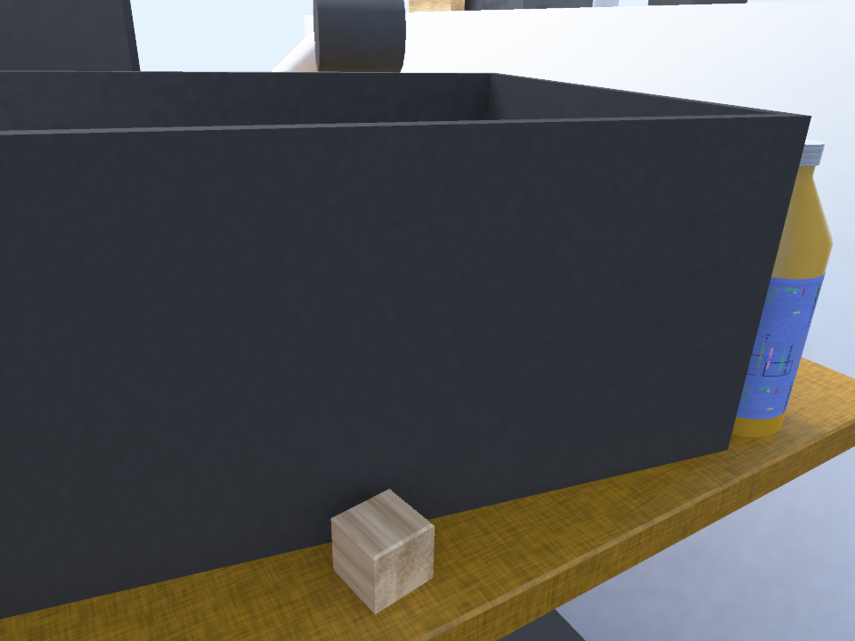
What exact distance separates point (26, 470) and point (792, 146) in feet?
1.368

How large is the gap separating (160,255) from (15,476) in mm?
118

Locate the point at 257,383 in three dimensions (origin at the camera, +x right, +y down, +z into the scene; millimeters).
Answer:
(-79, 29, 303)

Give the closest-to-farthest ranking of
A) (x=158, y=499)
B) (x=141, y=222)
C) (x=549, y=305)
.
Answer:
(x=141, y=222) → (x=158, y=499) → (x=549, y=305)

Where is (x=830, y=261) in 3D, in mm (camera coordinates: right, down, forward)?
(468, -69, 752)

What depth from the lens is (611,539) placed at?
0.362 meters

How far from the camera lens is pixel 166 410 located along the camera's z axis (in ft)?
0.961

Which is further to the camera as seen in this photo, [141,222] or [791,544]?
[791,544]

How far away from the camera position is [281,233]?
280mm

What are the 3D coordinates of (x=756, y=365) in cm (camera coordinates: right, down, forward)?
(22.2, 3.0, 43.8)

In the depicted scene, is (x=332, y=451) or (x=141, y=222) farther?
(x=332, y=451)

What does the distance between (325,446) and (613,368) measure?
17.1cm

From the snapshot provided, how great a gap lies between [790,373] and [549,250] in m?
0.230

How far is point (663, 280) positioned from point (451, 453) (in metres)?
0.154

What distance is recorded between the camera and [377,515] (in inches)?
12.71

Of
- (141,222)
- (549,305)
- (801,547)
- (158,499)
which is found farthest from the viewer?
(801,547)

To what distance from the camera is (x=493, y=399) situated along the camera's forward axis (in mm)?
356

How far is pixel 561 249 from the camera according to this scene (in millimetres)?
333

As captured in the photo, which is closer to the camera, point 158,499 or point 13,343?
point 13,343

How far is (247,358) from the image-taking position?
0.297 meters

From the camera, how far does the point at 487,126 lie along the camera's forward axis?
293 millimetres

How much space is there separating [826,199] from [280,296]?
70.3 centimetres

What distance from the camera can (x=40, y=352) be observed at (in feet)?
0.868
